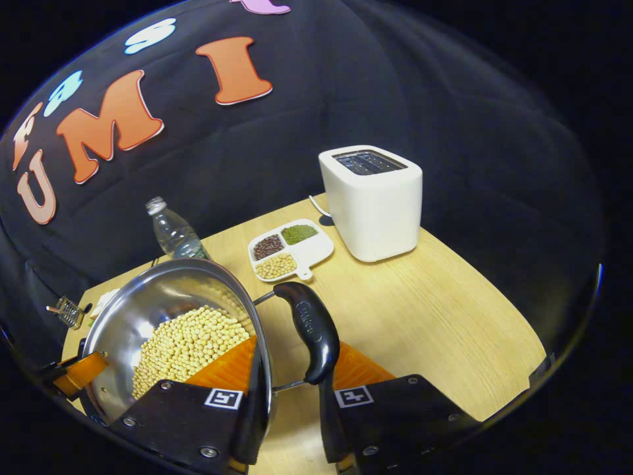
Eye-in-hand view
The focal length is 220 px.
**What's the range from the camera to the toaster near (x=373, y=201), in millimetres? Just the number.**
264

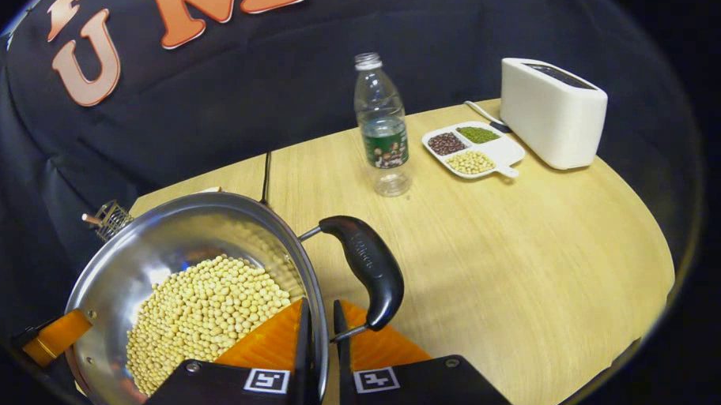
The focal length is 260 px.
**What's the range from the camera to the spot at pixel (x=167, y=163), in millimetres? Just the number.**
528

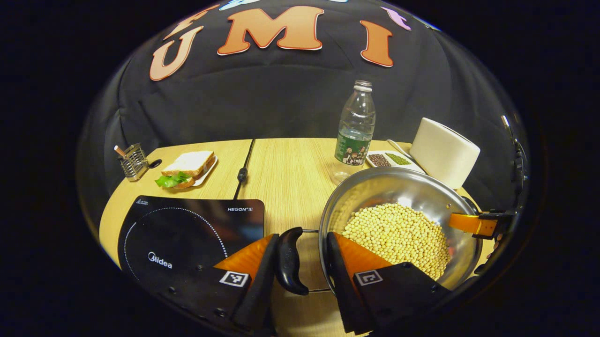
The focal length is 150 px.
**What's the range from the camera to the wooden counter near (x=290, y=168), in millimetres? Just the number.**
350

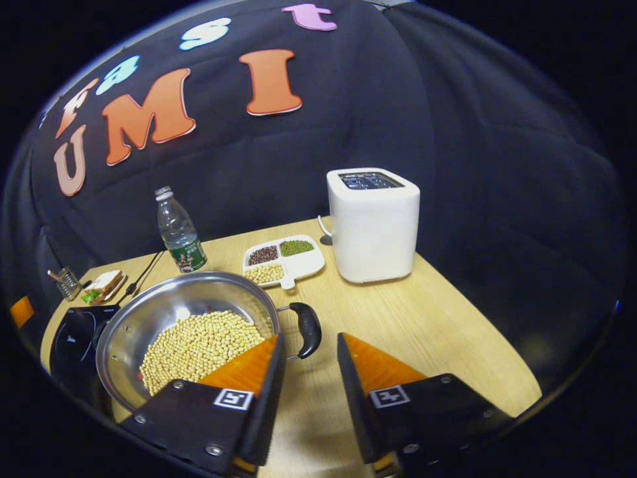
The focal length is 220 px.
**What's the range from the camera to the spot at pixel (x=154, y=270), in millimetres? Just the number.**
423

